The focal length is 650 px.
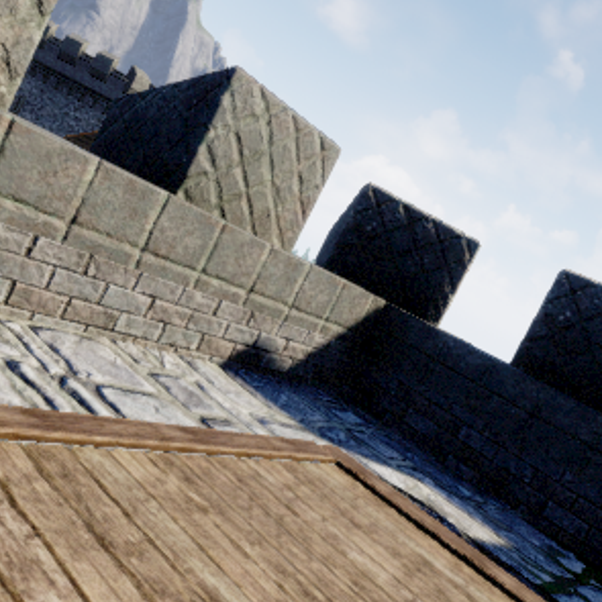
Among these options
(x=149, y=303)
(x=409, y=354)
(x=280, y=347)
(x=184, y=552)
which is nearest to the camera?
(x=184, y=552)

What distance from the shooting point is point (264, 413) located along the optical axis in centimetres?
439

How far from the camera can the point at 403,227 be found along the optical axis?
663 cm

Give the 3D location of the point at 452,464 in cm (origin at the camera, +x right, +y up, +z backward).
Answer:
(133, -144, -561)

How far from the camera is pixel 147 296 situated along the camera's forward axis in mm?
4437

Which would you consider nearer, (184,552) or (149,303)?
(184,552)

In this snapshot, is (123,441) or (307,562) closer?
(307,562)

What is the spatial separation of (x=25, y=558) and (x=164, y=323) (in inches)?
113

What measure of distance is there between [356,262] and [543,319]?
1.93 meters

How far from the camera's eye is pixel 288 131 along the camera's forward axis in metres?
5.07

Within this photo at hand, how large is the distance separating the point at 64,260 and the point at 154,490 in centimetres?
187

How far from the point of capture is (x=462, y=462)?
556cm

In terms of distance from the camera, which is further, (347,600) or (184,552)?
(347,600)

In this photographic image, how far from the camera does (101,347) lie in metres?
4.06

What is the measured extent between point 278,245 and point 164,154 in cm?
122

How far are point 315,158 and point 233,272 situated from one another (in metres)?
1.24

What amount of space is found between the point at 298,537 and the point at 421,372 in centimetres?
345

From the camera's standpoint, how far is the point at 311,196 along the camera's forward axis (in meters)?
5.52

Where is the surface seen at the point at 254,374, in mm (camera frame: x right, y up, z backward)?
(-377, -618, -5410)

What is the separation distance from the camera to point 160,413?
3427 millimetres

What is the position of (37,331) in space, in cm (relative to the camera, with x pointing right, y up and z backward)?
(-148, -18, -378)

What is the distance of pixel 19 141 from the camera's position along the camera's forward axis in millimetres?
3490

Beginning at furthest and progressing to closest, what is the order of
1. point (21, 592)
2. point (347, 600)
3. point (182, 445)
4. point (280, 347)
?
point (280, 347) → point (182, 445) → point (347, 600) → point (21, 592)
